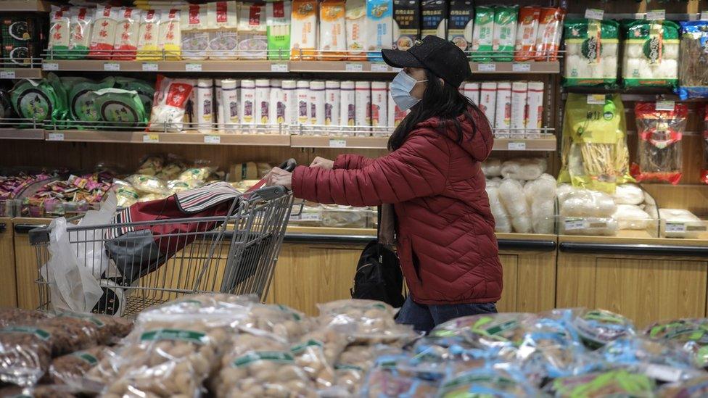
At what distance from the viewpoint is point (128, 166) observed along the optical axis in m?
4.91

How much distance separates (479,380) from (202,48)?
347 centimetres

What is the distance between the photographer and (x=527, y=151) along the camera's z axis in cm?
452

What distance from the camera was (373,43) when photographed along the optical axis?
4.18 metres

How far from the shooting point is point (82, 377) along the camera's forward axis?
1.44m

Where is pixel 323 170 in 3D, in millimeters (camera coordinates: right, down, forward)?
(-105, -98, 2609)

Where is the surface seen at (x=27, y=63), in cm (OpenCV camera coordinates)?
(-193, -80, 446)

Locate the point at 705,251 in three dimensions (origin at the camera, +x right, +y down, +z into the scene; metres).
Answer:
(1.72, 0.26, 3.67)

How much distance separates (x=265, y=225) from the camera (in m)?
2.46

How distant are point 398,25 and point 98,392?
3.15 metres

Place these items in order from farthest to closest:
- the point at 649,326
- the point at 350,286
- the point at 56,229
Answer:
the point at 350,286 > the point at 56,229 > the point at 649,326

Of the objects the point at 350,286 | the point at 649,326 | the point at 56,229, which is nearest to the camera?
the point at 649,326

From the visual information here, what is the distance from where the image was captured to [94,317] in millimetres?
1711

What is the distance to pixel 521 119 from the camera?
417 centimetres

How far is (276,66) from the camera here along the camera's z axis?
419cm

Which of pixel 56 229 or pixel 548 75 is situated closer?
pixel 56 229

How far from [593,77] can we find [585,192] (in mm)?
669

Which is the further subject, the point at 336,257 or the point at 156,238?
the point at 336,257

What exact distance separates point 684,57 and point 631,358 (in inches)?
126

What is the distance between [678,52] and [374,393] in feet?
11.6

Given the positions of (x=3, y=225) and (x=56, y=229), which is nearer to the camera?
(x=56, y=229)

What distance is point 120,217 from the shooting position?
8.47 feet

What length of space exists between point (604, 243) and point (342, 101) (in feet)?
5.33
